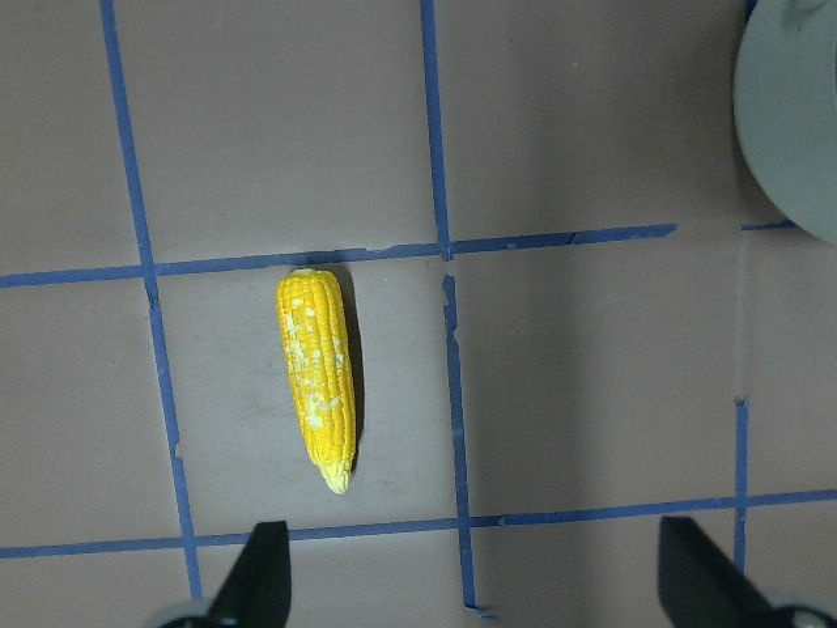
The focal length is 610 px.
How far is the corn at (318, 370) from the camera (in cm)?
48.2
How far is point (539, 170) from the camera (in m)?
0.466
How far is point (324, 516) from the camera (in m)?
0.519
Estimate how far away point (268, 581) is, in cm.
12.1
